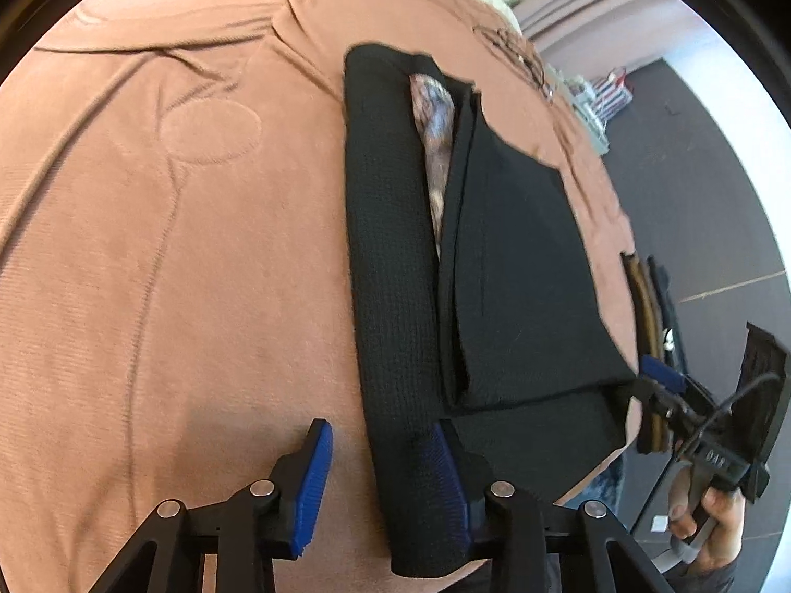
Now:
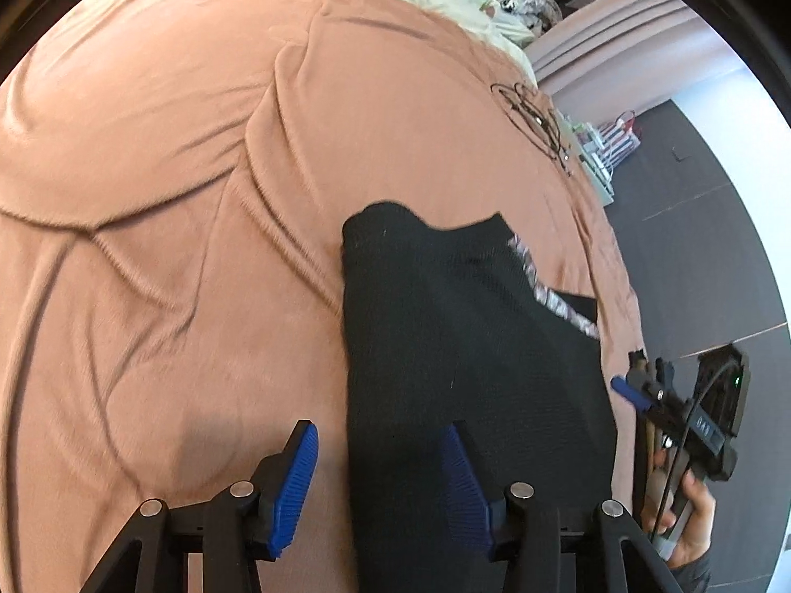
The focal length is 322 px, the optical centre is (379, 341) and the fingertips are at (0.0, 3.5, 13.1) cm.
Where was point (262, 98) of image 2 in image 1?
[280, 8]
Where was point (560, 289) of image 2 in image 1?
[535, 158]
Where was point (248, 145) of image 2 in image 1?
[273, 26]
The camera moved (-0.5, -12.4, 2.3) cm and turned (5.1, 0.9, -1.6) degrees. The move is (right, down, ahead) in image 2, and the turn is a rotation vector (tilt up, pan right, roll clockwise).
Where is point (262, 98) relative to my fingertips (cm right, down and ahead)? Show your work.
Same point in image 1: (280, 8)
Lens distortion: too large to triangulate
Estimated depth: about 15.8 cm
Right of the camera: about -7.8 cm
Down from the camera: about -16.2 cm
Offset = (right, down, depth) - fingertips = (-7.8, -16.2, 15.8) - (0.0, 3.5, 13.1) = (-7.8, -19.7, 2.7) cm
Is that point where the fingertips would close? no
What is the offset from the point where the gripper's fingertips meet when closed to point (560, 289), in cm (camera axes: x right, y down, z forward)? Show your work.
Same point in image 1: (535, 158)
Lens distortion: too large to triangulate
Estimated depth: about 29.5 cm
Right of the camera: about 19.0 cm
Down from the camera: about -5.4 cm
Offset = (right, down, depth) - fingertips = (19.0, -5.4, 29.5) - (0.0, 3.5, 13.1) = (19.0, -8.9, 16.4) cm
Is that point where the fingertips would close? no
